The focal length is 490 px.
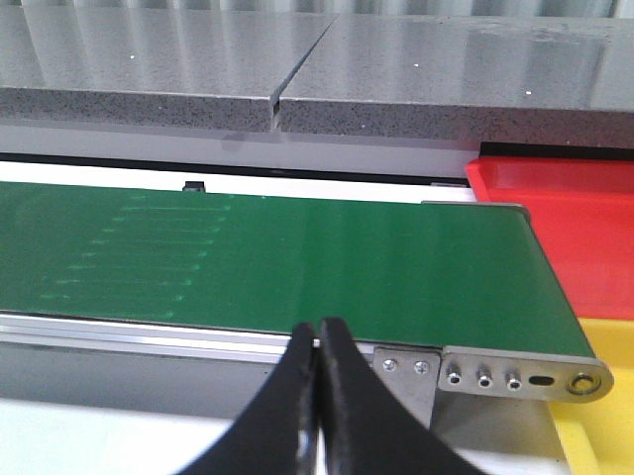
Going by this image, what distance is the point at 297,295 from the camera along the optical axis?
28.1cm

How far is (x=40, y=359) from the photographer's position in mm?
285

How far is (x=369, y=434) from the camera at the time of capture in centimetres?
7.0

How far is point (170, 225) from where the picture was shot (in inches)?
13.59

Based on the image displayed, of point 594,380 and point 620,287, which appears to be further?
point 620,287

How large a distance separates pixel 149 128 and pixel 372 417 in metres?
0.541

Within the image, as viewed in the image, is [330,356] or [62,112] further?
[62,112]

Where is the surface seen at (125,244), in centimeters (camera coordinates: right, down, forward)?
(-12.5, 1.2, 32.5)

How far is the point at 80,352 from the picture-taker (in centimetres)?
27.8

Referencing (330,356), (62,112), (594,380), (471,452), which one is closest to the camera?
(330,356)

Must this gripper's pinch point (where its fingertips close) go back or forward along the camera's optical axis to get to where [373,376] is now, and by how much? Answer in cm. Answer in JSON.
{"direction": "back", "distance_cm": 2.9}

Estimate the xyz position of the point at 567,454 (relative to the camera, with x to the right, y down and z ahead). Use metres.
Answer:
(0.125, 0.113, 0.243)

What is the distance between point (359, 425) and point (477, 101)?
48.2cm

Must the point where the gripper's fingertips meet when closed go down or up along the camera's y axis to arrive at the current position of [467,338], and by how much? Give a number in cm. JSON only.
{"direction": "down", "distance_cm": 2.6}

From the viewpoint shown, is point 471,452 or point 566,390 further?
point 471,452

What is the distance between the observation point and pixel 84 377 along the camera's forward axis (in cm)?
28.9

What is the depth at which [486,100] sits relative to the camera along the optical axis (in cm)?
50.3

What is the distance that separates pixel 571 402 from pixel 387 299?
4.06 inches

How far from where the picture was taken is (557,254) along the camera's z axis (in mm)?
432

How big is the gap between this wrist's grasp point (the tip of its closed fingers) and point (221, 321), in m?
0.157

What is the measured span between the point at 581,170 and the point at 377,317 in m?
0.367

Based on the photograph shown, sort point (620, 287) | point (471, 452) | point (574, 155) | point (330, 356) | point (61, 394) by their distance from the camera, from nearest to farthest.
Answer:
point (330, 356) < point (471, 452) < point (61, 394) < point (620, 287) < point (574, 155)

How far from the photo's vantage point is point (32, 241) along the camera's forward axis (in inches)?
12.93

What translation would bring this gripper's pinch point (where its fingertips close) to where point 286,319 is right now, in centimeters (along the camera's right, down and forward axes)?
(-1.8, 1.8, 14.7)

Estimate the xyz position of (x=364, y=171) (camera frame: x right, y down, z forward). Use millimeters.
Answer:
(58, -63, 562)

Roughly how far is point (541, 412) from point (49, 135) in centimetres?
58.5

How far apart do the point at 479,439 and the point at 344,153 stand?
0.343 metres
